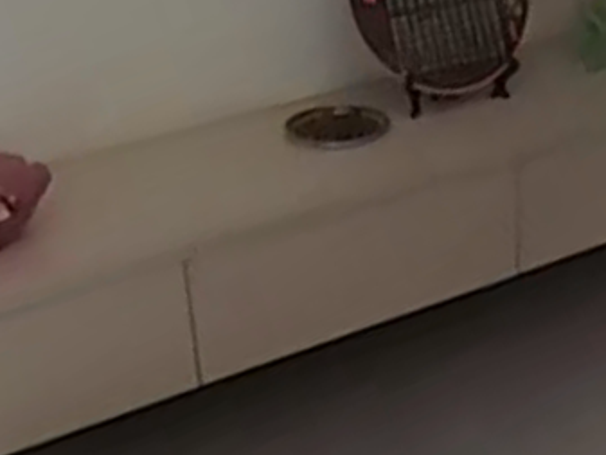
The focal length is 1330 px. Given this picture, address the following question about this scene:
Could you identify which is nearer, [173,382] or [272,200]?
[173,382]

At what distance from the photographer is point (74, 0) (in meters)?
1.744

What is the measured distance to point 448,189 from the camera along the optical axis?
188.4 centimetres

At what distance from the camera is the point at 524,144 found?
1.932 meters

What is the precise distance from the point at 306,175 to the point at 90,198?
0.975ft

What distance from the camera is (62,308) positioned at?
1.620 metres

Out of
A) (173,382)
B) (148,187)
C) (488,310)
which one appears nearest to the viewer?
(173,382)

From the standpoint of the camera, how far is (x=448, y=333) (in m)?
2.043

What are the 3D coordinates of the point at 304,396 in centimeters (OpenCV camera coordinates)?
(0.3, 24.4, 194.3)

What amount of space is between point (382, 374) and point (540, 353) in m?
0.267

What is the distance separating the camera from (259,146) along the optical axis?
72.09 inches

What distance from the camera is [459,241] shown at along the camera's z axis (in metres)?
1.887

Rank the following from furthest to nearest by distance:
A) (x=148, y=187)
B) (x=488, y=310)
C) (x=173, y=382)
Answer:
1. (x=488, y=310)
2. (x=148, y=187)
3. (x=173, y=382)

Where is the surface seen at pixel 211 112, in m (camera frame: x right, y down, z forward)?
(-0.122, -0.155, 1.807)

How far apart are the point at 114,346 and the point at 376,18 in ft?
1.918

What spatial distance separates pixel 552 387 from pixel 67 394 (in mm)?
774

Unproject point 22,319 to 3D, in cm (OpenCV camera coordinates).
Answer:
(-32.7, 10.7, 160.3)

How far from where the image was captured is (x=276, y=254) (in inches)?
72.91

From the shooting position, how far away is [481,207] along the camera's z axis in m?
1.891

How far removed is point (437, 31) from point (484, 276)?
1.155ft

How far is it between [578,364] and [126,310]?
0.783 meters

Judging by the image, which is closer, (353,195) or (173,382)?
(173,382)
